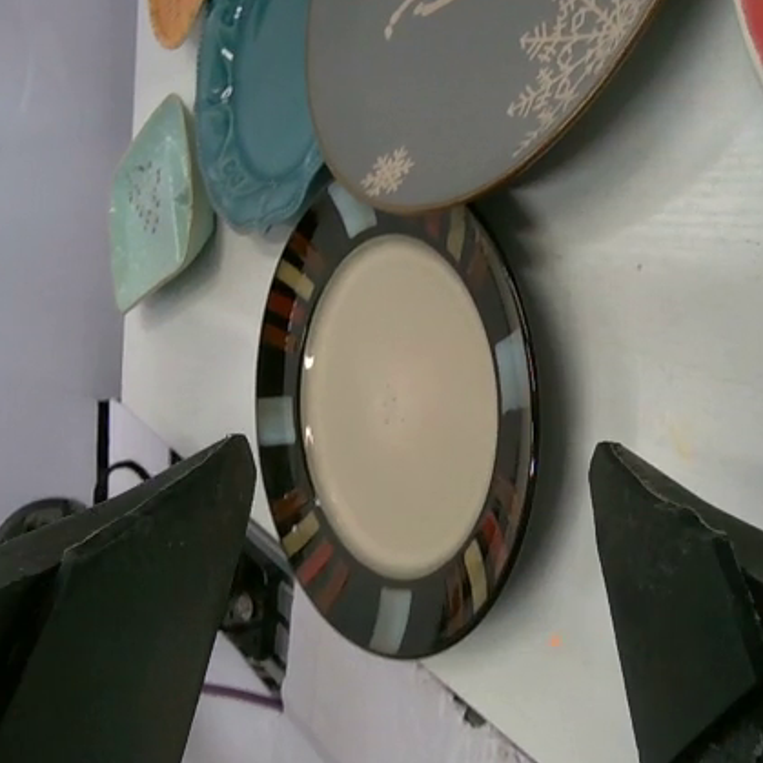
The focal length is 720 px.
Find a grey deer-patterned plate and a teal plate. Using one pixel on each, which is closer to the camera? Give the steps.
Grey deer-patterned plate: at (459, 46), depth ≈ 28.2 cm
Teal plate: at (161, 210), depth ≈ 58.9 cm
Comparison: 28.2 < 58.9
Closer to the camera: grey deer-patterned plate
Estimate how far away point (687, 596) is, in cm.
9.4
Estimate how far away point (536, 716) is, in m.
0.277
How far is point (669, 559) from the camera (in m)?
0.101
